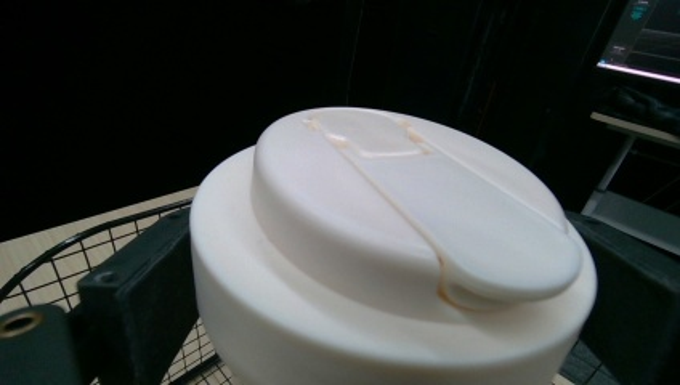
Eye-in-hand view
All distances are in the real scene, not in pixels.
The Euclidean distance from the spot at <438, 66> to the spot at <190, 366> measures 1.37 m.
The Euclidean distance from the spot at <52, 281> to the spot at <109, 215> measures 0.11 m.
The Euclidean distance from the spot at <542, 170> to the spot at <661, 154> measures 0.47 m.
